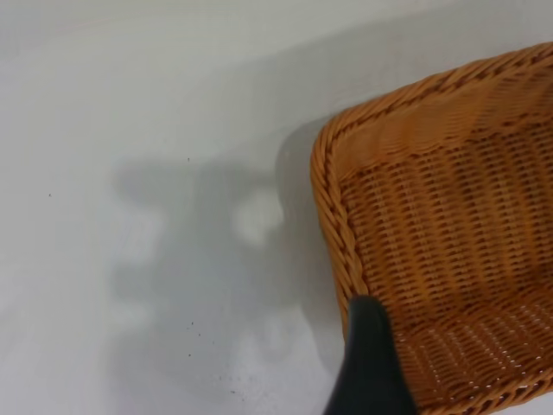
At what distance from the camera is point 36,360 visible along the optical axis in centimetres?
32.3

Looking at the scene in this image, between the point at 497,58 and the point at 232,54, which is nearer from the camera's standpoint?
the point at 497,58

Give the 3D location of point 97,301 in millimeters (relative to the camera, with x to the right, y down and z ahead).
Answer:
(-115, 55, 330)

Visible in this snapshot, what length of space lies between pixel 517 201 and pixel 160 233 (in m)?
0.241

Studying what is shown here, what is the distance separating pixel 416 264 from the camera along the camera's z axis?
1.162ft

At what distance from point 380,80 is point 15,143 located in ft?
0.785

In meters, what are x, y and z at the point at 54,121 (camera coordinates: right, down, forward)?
(-0.143, -0.057, 0.334)

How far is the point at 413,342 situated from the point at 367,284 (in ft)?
0.155

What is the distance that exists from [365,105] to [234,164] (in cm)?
11.1

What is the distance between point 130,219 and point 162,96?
0.082 meters

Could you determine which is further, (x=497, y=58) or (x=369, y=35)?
(x=369, y=35)

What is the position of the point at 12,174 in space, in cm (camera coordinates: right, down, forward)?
(-16.6, -2.3, 32.9)

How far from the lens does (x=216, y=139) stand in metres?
0.348

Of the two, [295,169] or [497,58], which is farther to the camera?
[295,169]

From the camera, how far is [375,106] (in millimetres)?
269

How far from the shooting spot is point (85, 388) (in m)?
0.326

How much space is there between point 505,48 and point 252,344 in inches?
10.56

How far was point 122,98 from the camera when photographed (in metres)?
0.341

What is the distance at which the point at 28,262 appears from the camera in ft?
1.070

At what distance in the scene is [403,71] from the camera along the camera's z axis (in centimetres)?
36.5

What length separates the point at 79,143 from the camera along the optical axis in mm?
335
